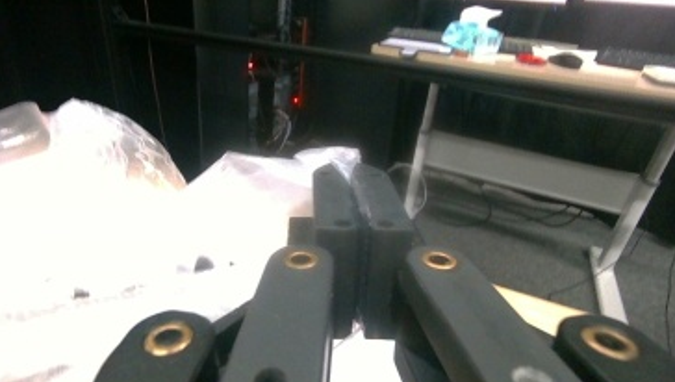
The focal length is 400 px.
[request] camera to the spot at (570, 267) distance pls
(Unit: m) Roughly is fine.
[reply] 1.57 metres
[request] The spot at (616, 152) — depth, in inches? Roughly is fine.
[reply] 62 inches
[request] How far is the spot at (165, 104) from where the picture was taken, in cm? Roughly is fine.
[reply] 144 centimetres
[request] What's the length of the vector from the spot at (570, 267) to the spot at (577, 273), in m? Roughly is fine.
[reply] 0.03 metres
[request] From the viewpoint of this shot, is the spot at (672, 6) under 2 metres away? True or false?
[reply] true
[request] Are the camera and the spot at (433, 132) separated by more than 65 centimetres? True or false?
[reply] true
